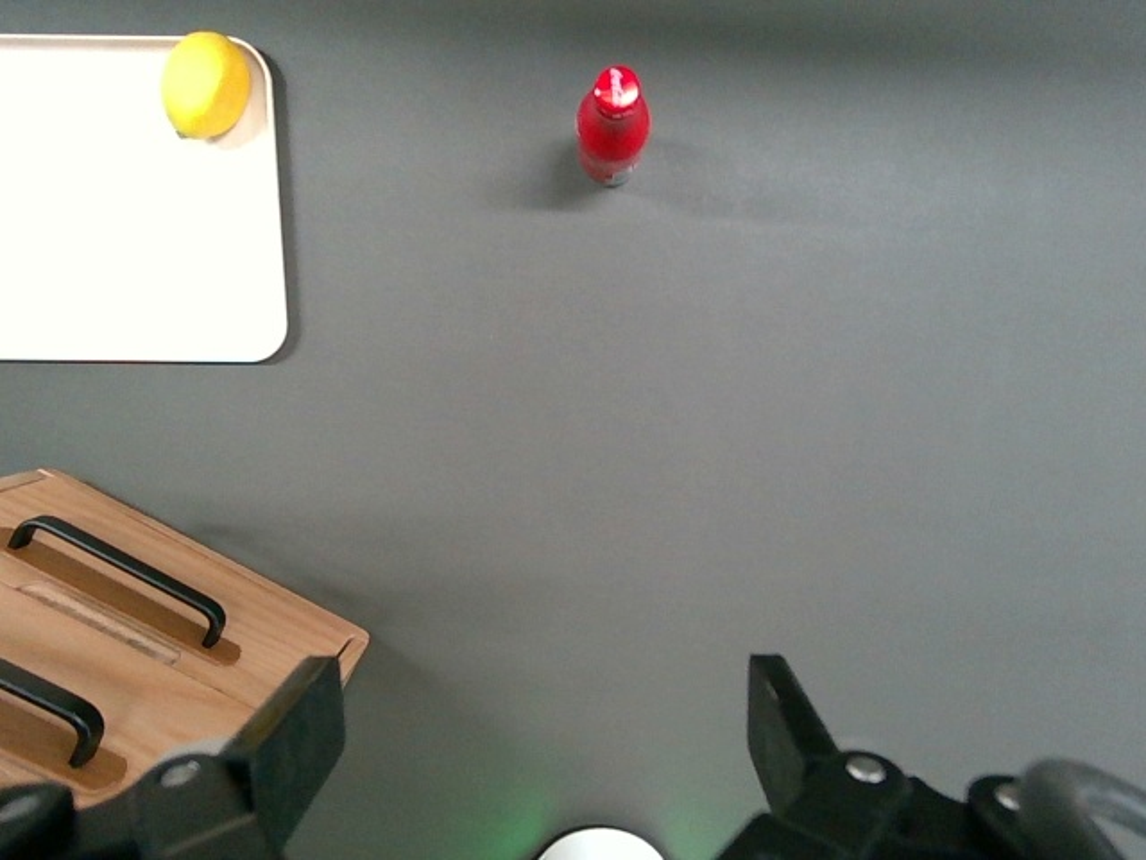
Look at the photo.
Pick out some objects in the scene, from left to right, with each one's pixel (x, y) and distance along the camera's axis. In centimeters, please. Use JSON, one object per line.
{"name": "white tray", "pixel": [122, 237], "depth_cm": 59.1}
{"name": "wooden box", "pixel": [174, 642], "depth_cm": 46.5}
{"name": "yellow lemon", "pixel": [206, 77], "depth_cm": 53.0}
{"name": "red bottle", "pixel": [613, 119], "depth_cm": 44.3}

